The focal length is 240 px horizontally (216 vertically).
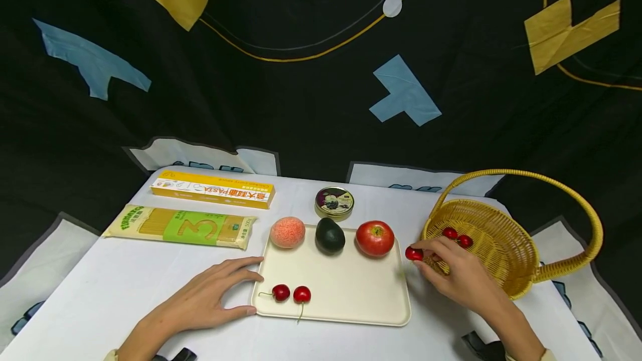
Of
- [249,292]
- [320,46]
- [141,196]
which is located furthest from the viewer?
[141,196]

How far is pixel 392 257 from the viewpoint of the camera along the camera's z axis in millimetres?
541

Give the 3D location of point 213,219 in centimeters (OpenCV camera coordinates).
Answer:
(-25.5, 9.8, 54.5)

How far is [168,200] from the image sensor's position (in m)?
0.570

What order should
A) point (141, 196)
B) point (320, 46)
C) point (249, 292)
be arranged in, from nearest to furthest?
point (320, 46)
point (249, 292)
point (141, 196)

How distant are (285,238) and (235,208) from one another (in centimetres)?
16.9

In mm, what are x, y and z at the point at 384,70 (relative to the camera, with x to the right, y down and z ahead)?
(101, -217, 435)

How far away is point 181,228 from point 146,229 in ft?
0.222

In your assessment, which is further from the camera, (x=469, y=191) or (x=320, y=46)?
(x=469, y=191)

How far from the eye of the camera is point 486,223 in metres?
0.628

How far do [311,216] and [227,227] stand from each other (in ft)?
0.638

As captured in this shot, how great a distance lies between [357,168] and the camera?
0.659 meters

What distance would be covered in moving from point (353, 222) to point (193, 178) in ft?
1.384

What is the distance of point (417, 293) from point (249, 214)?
41.1 centimetres

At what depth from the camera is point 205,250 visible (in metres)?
0.502

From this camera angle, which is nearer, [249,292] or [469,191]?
[249,292]

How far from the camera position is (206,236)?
514mm

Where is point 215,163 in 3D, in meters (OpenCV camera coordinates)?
(-0.310, -0.052, 0.673)

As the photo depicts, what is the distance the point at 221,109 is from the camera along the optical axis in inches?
19.55

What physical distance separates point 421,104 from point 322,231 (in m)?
0.351

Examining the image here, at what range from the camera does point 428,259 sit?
1.555 ft

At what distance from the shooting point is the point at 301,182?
71.0 cm
